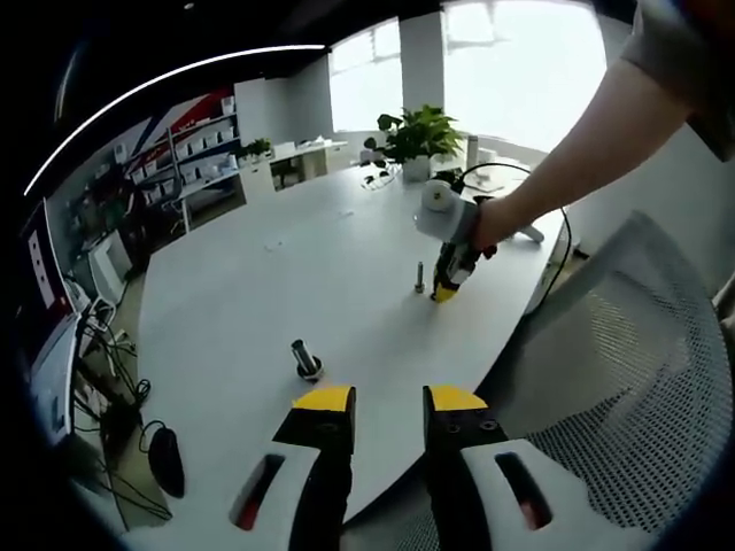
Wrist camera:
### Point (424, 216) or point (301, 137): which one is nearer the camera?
point (424, 216)

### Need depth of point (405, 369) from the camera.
0.312 meters

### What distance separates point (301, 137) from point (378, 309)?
5.731 meters

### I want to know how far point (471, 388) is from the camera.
0.278 meters

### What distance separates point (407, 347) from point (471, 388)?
0.110 meters

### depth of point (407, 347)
0.340 meters

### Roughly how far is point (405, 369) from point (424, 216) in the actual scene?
0.201 meters

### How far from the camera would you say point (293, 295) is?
0.446 meters

